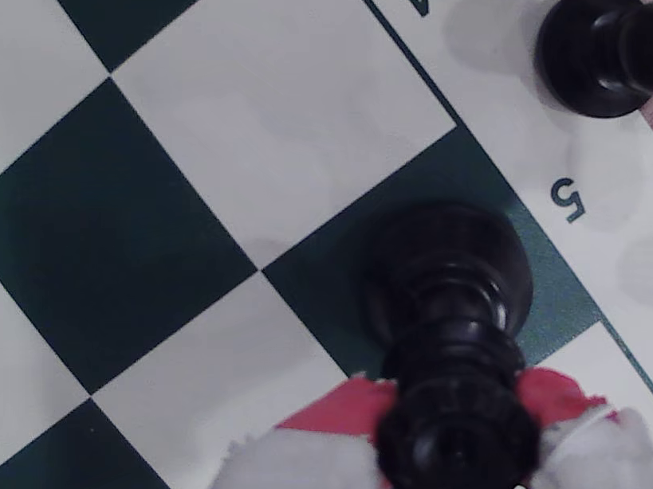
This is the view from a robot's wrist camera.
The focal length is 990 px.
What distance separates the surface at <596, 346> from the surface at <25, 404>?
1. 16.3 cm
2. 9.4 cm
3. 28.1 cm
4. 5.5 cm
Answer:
2
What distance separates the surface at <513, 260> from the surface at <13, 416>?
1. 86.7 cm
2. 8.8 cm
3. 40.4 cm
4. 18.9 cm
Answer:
2
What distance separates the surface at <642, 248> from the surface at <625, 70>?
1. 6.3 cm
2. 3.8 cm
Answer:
2
